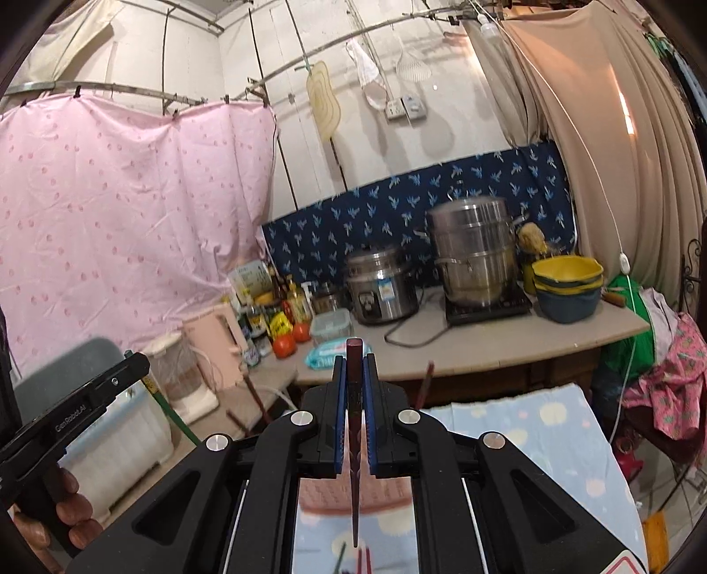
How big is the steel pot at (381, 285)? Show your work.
Real span ≈ 25.6 cm
Opposite edges: (375, 249), (387, 321)
Span in pixels = √((387 - 375)² + (321 - 249)²) = 73 px
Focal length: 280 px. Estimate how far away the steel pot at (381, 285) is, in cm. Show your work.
Depth = focal length × real span / span in pixels = 280 × 25.6 / 73 = 98.2 cm
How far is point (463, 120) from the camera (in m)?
0.99
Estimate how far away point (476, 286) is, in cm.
76.4
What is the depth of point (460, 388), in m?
0.75
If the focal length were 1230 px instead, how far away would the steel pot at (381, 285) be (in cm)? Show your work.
Depth = focal length × real span / span in pixels = 1230 × 25.6 / 73 = 431.3 cm
